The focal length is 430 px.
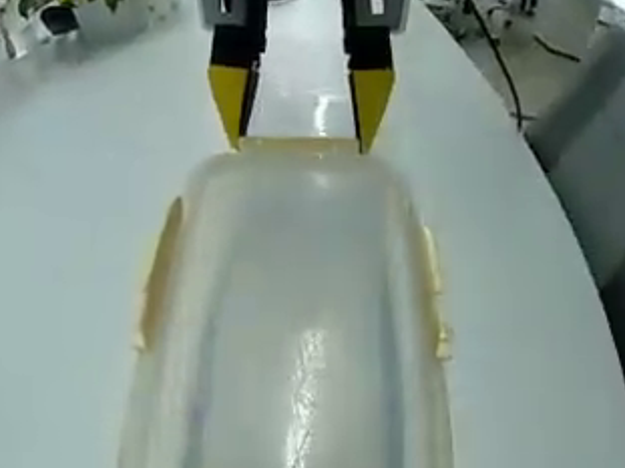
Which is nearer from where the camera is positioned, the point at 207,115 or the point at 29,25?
the point at 207,115

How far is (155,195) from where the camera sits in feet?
1.095

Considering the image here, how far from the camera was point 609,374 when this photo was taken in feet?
0.739

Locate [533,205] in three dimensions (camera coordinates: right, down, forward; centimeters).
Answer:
(19.0, -3.4, 33.5)

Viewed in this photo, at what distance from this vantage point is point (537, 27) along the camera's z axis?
10.233ft

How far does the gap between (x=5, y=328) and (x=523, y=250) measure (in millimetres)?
389

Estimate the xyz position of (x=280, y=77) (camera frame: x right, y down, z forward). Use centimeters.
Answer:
(-3.5, -18.8, 48.2)

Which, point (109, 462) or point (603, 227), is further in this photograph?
point (603, 227)

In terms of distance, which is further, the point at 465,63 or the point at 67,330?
the point at 465,63

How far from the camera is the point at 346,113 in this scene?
1.380 feet

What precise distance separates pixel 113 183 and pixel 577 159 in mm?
441

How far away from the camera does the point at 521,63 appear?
2.654 meters

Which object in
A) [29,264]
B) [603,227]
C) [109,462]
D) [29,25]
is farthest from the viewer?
[29,25]

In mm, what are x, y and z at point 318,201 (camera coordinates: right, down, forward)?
(3, -15, 202)

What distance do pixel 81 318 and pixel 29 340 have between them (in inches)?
1.72

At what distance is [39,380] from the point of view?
21.8cm

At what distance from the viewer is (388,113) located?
423 mm

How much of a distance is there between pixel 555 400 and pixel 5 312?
386 millimetres

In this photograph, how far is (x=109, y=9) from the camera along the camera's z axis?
0.593 m

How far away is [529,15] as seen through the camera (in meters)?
3.170

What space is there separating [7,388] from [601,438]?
38.5cm

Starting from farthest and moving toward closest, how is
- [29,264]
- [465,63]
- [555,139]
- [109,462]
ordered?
[465,63], [555,139], [29,264], [109,462]

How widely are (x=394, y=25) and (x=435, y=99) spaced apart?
28.3 cm
